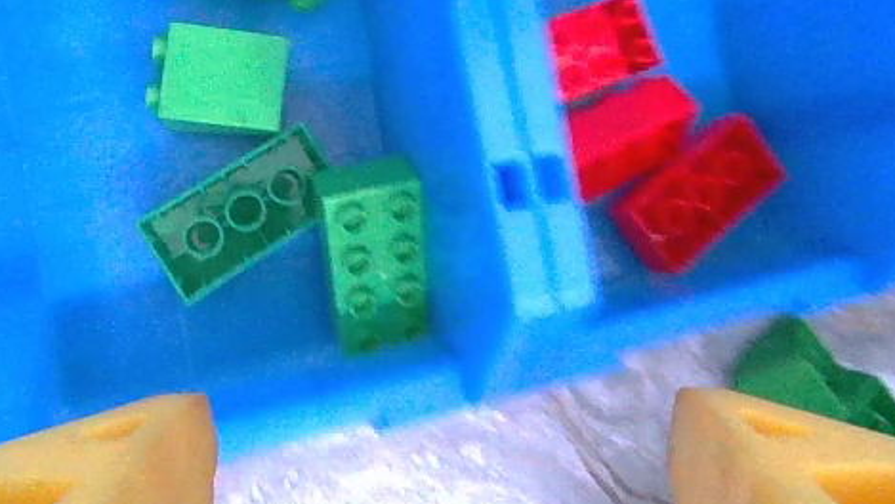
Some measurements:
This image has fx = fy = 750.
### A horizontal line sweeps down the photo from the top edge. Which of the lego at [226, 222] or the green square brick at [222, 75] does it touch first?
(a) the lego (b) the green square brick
(b) the green square brick

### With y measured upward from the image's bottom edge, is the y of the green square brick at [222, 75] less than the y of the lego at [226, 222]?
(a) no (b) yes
(a) no

